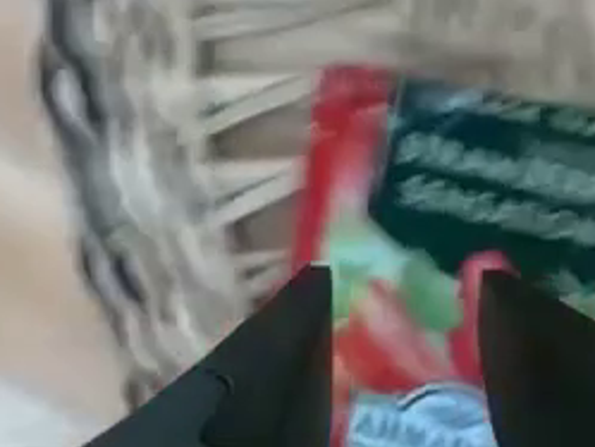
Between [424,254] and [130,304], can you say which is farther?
[130,304]

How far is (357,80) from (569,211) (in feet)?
0.124

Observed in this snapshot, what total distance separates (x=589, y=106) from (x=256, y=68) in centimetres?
5.4

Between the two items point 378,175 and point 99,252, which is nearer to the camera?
point 378,175

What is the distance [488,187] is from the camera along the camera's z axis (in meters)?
0.117

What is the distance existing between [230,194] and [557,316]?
0.065 metres

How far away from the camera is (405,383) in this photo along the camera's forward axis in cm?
12.6

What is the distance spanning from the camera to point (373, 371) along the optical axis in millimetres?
126

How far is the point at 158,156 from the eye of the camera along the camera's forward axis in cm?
13.7

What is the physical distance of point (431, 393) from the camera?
126 millimetres

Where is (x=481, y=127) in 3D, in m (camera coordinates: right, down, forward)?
(0.028, -0.014, 0.115)

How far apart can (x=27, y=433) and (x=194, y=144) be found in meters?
0.074

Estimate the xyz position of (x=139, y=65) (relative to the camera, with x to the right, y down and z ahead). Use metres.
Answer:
(-0.027, -0.027, 0.133)

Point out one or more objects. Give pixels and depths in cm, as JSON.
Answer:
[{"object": "red tea sachet", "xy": [546, 204], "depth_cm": 11.6}]

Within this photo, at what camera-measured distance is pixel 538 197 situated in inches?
4.57

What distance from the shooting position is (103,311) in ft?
0.501

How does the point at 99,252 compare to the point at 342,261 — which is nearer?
the point at 342,261

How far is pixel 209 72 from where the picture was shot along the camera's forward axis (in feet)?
0.429
